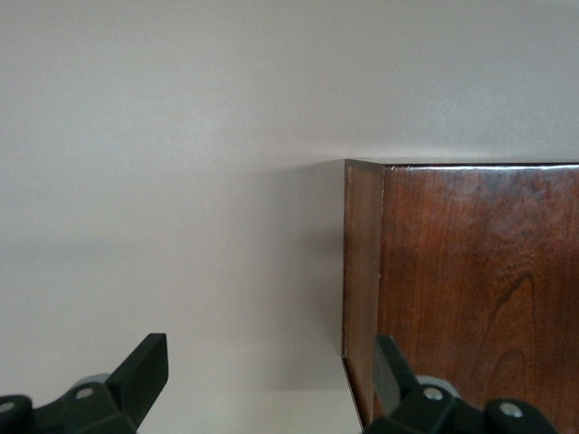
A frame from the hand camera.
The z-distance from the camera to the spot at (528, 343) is 15.1 in.
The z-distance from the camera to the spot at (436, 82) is 20.9 in.
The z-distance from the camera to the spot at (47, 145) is 21.1 in.
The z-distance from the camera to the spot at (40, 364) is 23.8 in.
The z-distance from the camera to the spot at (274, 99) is 20.9 in.
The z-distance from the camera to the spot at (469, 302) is 14.6 in.
